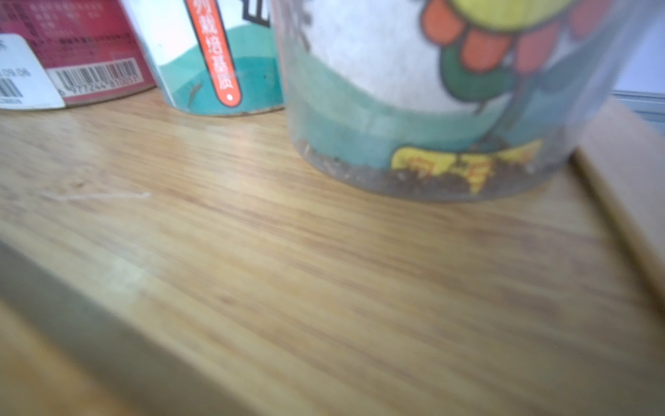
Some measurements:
1. Along the gripper's pointing direction, would the red jar @ 90,43 lie beyond a 13 cm advance? Yes or no?
No
2. The teal-and-orange jar @ 215,72 sits on which side of the fingers, left or right?
left
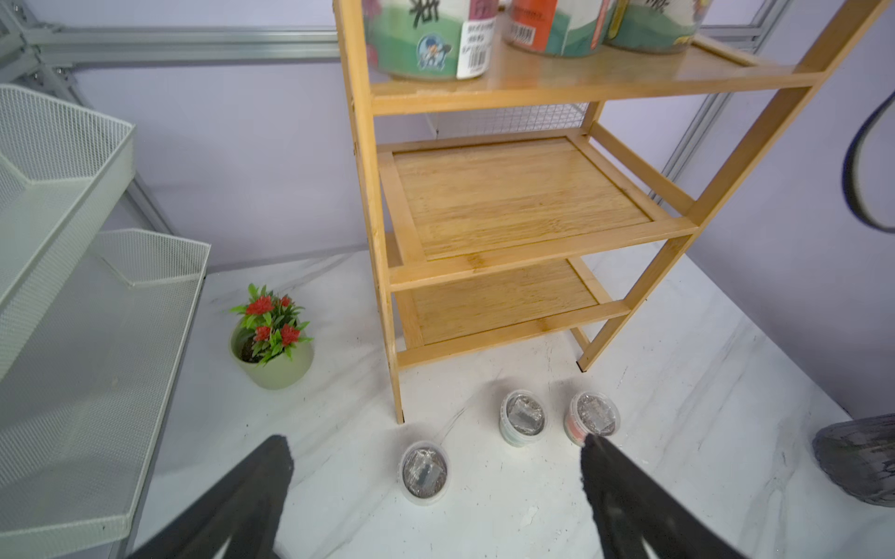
3. Along the gripper's pointing direction, would the white barcode sticker @ 477,49 lie beyond a 7 cm advance? Yes or no?
Yes
4. The white barcode sticker @ 477,49 sits on which side of the fingers, left or right?
right
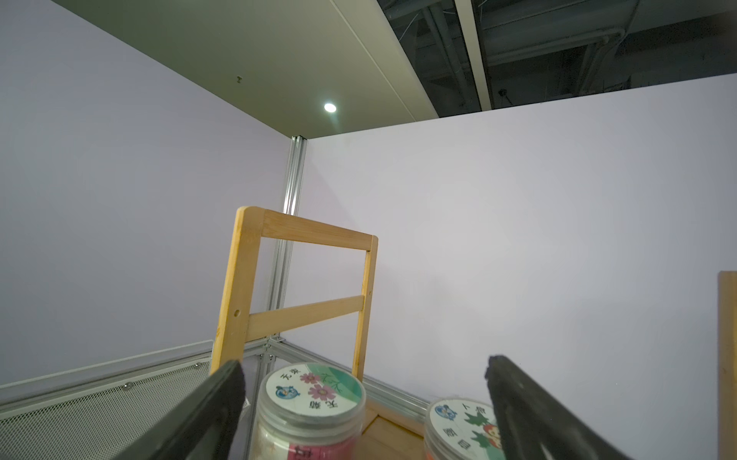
5. Along the gripper's pointing direction, would the seed container @ 315,392 lie beyond a 15 cm advance? Yes or no?
No
6. The seed container @ 315,392 sits on which side of the fingers, left or right?
left
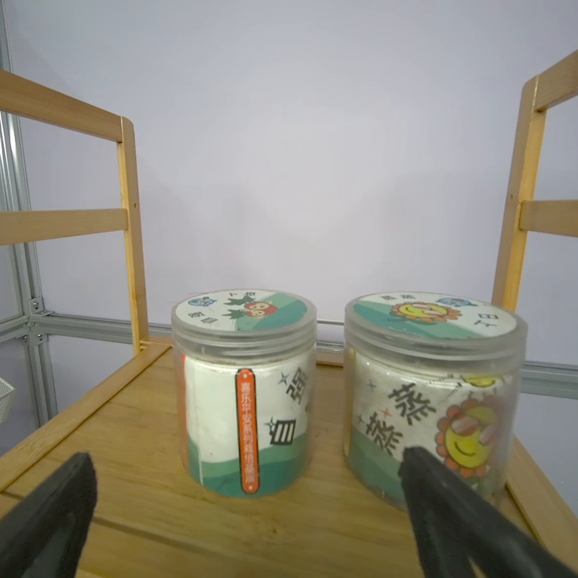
7. Along the gripper's pointing direction, would the seed container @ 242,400 lie beyond a 3 cm advance? Yes or no?
Yes
